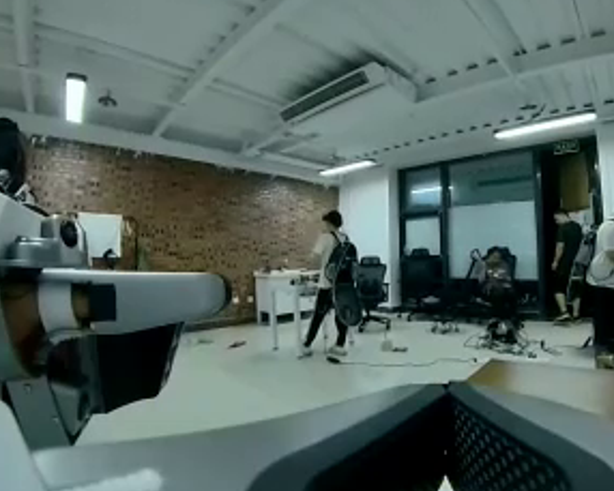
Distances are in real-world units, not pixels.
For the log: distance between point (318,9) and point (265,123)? 2.4 m
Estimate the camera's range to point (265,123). 4.5 m
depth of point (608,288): 1.9 m
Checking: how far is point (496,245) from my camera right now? 4.0 m
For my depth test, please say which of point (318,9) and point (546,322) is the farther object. point (546,322)
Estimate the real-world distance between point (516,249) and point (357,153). 3.1 m
